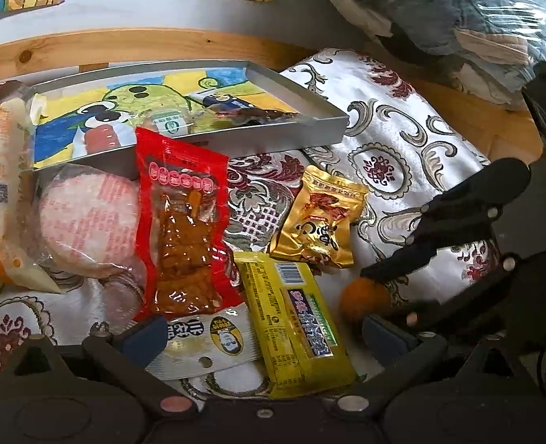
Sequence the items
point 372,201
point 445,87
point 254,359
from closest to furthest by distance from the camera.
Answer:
point 254,359
point 372,201
point 445,87

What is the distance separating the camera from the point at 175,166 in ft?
0.660

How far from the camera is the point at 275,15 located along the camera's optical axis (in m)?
0.515

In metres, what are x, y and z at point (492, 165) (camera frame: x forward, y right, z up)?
(0.163, 0.149, 0.041)

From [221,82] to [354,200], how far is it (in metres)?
0.300

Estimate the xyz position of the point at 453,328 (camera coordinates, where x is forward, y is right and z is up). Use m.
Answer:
(0.124, 0.090, -0.051)

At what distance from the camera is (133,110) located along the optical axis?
1.054 feet

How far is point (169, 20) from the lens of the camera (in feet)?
1.372

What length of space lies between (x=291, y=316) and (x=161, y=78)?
394 millimetres

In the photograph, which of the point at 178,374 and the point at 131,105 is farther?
the point at 131,105

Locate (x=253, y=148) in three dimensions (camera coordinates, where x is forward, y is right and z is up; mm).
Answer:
(275, -18, 69)

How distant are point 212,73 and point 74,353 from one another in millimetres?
461

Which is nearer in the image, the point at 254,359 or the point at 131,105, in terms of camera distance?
the point at 254,359

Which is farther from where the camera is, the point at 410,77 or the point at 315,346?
the point at 410,77

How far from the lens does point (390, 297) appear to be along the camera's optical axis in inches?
7.59

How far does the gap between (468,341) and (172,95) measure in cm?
41.1

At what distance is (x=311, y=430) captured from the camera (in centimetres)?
4.9

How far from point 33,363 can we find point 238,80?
47.3 cm

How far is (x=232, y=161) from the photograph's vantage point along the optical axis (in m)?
0.269

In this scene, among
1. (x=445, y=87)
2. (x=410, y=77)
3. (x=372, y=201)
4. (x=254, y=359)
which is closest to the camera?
(x=254, y=359)

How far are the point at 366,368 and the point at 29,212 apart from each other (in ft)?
0.741

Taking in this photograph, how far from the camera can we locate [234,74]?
452mm

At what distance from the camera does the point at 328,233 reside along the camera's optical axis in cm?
23.5
